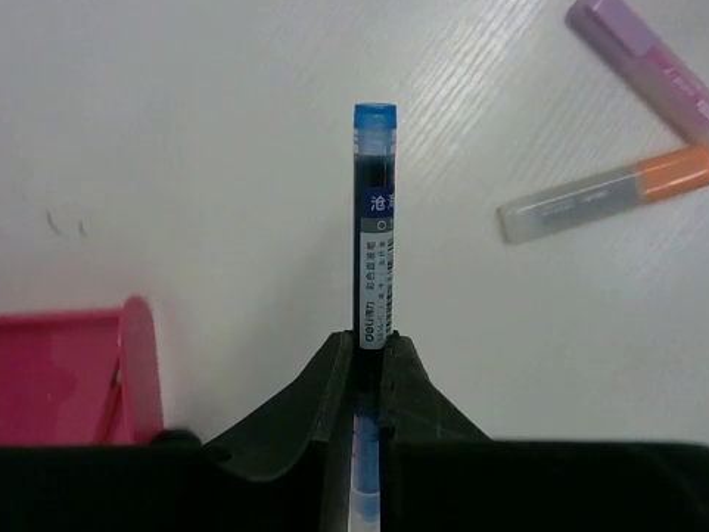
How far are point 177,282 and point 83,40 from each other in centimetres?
13.8

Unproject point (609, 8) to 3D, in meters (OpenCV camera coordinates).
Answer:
(0.133, -0.135, 0.293)

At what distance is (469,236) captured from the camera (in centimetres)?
32.2

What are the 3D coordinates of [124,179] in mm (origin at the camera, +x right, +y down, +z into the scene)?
(-126, -48, 326)

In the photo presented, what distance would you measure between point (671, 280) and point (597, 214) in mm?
63

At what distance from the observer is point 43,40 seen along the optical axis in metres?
0.319

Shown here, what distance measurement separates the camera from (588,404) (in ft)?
1.086

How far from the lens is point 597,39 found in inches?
11.97

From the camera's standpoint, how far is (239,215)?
12.81 inches

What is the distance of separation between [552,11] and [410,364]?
0.264 m

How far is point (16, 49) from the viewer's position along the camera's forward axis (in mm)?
320

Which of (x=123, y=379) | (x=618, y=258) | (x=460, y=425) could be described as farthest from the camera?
(x=618, y=258)

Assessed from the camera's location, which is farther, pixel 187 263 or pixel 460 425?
pixel 187 263

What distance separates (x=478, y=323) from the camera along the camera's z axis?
0.328 metres

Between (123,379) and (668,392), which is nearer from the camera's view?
(123,379)

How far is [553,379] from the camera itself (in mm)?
330

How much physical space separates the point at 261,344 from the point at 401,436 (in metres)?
0.260

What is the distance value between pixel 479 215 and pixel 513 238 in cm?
2.3

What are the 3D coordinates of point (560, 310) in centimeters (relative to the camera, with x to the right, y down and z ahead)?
(11.9, 2.6, 32.5)

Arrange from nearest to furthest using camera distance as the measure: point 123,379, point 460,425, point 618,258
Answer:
point 460,425
point 123,379
point 618,258

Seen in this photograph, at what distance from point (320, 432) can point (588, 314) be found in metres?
0.279

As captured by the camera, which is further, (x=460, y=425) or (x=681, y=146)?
(x=681, y=146)

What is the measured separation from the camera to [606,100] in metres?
0.311
